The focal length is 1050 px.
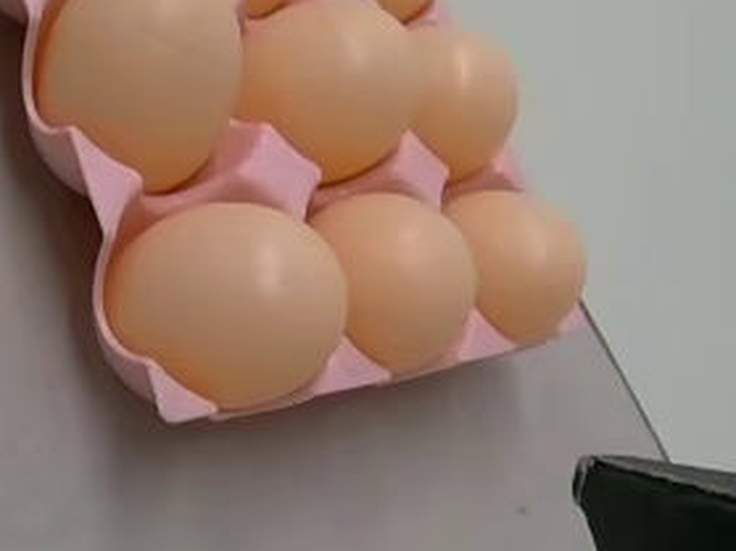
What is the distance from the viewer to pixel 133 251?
194mm

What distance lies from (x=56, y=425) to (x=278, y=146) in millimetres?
73

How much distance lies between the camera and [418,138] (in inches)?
10.15

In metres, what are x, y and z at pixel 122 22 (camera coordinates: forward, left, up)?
(0.196, 0.046, 0.047)

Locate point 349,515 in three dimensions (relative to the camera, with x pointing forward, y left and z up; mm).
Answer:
(228, 4, -53)

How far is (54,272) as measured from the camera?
215 millimetres

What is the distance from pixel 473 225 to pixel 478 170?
2.2cm

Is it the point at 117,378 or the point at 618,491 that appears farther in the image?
the point at 117,378

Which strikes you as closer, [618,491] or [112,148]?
[618,491]

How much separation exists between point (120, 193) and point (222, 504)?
0.066 meters

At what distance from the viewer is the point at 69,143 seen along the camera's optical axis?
193 mm

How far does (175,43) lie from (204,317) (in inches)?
2.07

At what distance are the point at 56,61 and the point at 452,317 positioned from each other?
0.311 feet

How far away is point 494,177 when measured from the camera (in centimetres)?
27.7

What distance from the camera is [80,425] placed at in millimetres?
198

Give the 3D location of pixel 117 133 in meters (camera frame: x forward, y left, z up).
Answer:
(0.197, 0.047, 0.027)

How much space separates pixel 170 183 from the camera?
20.7cm

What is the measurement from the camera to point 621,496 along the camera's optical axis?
0.317ft

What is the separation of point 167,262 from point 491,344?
8.7 cm

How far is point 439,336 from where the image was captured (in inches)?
8.70
